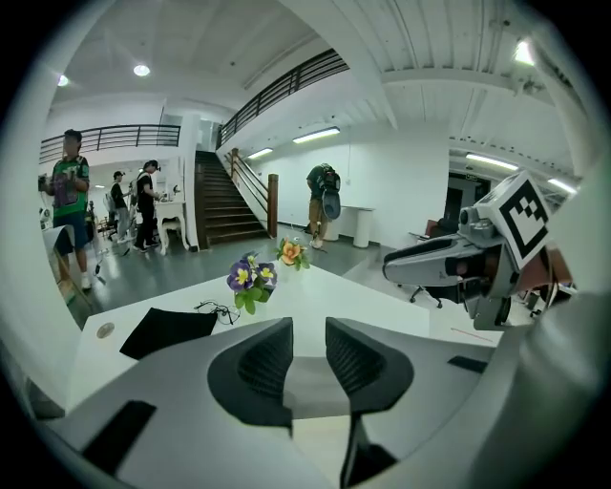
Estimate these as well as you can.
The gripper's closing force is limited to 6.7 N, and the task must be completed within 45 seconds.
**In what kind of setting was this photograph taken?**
The photograph was taken in a spacious indoor room with white walls and a staircase in the background.

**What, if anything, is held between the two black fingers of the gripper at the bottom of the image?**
The gripper is not holding anything between its fingers.

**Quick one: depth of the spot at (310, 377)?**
about 0.6 feet

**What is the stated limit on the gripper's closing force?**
6.7 N

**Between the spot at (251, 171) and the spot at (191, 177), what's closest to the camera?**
the spot at (191, 177)

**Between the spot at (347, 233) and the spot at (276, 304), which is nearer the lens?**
the spot at (276, 304)

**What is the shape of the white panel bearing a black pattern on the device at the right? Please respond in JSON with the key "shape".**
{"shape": "square"}

